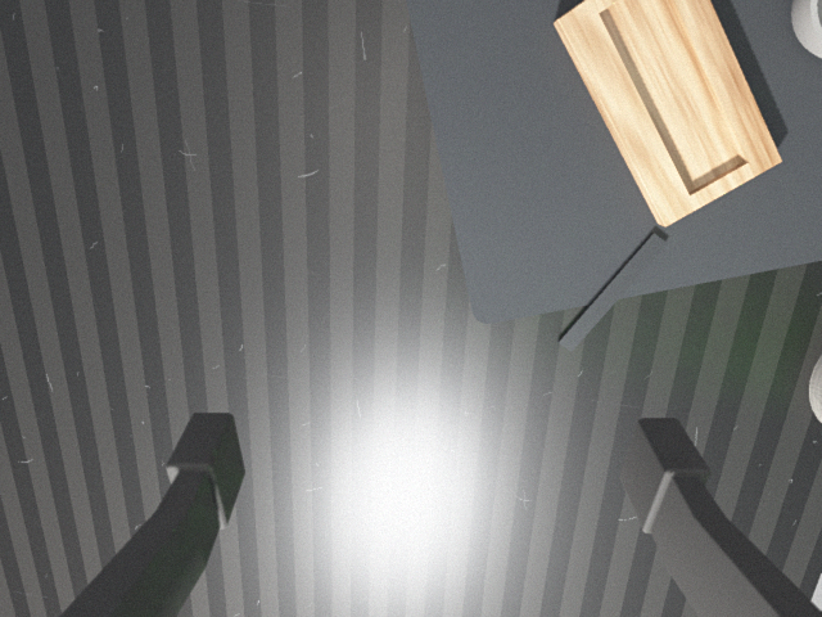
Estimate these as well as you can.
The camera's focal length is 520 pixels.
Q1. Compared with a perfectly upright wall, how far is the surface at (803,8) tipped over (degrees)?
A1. 7

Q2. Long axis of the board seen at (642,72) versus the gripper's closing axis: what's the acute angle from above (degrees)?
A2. 56

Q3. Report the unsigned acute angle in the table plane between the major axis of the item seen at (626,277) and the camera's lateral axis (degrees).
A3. 56

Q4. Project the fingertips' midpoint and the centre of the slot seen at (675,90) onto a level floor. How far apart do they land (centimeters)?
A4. 15

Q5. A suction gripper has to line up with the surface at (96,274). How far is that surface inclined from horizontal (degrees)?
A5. 0

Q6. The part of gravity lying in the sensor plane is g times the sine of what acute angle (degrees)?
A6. 19

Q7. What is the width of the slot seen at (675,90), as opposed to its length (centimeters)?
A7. 3

